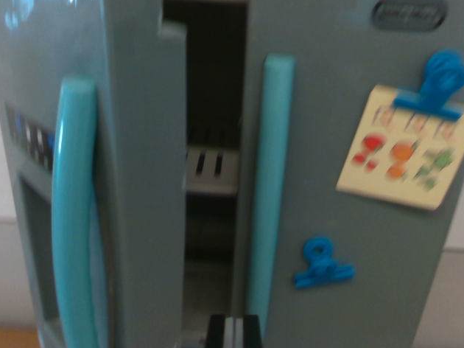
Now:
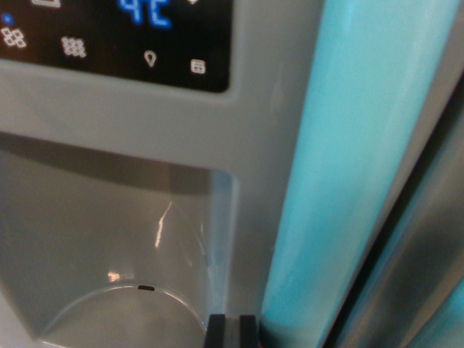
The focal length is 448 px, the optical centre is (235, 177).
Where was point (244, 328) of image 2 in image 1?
on the gripper
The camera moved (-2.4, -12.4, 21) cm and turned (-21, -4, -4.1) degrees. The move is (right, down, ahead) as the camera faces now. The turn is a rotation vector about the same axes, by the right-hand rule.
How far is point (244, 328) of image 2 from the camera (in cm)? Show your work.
In image 1: it moves with the camera, so can't triangulate
Depth by eye ≈ 13.5 cm
